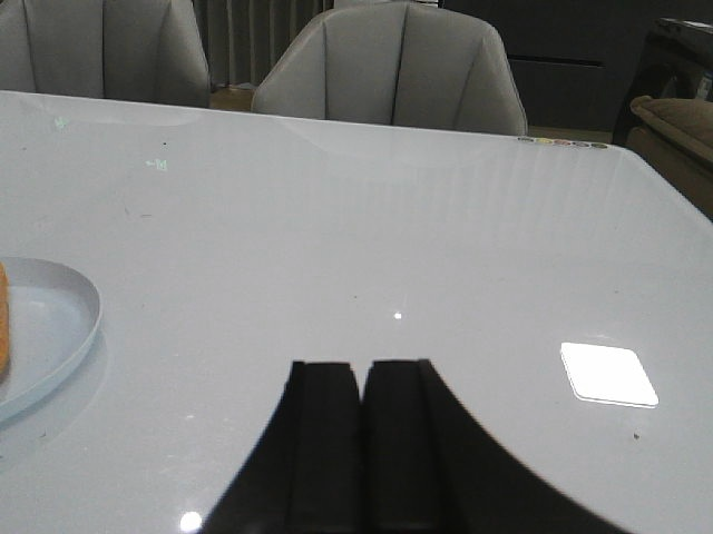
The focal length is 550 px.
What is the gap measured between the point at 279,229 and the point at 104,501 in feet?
1.005

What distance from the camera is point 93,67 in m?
1.159

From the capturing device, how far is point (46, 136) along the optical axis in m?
0.721

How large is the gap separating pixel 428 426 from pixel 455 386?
0.282 metres

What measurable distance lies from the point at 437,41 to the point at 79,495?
0.915 m

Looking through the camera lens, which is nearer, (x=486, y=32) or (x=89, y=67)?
(x=486, y=32)

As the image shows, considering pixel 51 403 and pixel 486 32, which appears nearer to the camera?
pixel 51 403

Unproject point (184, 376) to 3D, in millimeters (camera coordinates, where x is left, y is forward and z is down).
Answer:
(108, 354, 79)

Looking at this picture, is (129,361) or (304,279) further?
(304,279)

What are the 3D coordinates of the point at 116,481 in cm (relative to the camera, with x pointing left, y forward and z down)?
(12.2, 28.5, 11.7)

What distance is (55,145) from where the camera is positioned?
2.281ft

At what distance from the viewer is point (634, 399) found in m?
0.362

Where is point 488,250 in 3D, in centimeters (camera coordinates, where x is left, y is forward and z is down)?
(-13.1, 52.9, -0.3)

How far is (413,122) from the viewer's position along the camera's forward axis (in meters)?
1.023

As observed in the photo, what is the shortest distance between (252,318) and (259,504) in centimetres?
34.7

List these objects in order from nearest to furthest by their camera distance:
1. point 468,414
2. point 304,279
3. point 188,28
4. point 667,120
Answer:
point 468,414 → point 304,279 → point 188,28 → point 667,120

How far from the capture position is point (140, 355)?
0.368m

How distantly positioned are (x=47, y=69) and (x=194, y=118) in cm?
51.4

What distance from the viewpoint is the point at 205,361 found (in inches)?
14.46

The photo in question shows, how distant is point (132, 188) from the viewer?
23.59 inches

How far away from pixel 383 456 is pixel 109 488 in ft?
0.817

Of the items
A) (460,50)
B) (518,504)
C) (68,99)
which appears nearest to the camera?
(518,504)

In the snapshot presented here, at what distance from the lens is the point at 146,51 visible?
112.2 cm
